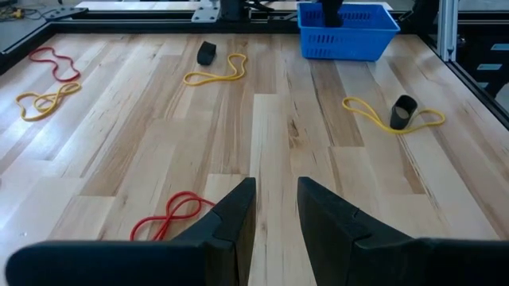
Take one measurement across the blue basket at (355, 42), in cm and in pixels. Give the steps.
Actual size ≈ 14.1 cm
Opposite edges: (301, 30), (395, 33)
Size in pixels = sqrt((395 - 301)^2 + (33 - 30)^2) = 94 px
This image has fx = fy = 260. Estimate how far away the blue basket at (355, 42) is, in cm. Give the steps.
Distance from the camera = focal length * actual size / size in pixels = 260 * 14.1 / 94 = 39.0 cm
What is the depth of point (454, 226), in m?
0.23
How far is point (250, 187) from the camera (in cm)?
9.3
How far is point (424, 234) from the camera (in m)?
0.23
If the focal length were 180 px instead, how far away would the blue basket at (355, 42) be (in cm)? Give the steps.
Distance from the camera = focal length * actual size / size in pixels = 180 * 14.1 / 94 = 27.0 cm
